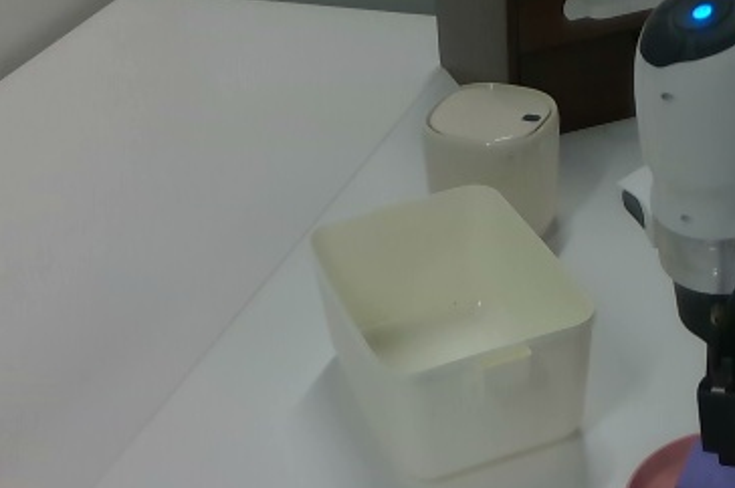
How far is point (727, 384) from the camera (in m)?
0.803
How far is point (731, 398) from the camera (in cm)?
79.1
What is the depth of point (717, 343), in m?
0.802
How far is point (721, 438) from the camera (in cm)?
82.6
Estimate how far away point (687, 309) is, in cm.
79.8
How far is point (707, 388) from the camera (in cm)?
79.8
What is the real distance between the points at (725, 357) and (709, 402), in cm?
3.2
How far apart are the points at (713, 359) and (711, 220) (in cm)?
12.9
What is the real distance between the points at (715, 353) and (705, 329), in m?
0.022
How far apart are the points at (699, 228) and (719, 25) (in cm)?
12.7
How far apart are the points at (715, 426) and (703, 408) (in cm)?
1.7
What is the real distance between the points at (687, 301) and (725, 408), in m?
0.074
